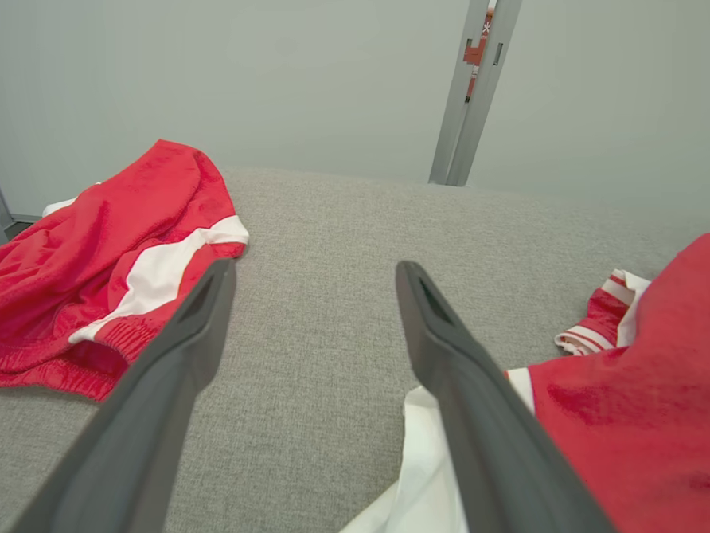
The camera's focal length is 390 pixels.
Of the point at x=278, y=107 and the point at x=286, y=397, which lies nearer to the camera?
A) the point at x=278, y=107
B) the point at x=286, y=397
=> B
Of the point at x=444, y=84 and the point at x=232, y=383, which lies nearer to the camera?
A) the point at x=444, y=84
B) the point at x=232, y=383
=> B
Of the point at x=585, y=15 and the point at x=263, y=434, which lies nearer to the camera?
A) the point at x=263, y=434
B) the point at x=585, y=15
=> A
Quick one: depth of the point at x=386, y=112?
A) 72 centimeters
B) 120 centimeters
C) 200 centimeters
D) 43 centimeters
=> A
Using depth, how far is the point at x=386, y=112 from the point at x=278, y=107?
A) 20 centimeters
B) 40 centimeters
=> A
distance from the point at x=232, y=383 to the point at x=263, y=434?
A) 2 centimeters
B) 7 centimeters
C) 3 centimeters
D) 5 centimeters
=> C
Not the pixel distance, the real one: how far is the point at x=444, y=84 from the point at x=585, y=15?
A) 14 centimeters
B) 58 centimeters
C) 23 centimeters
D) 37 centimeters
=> C
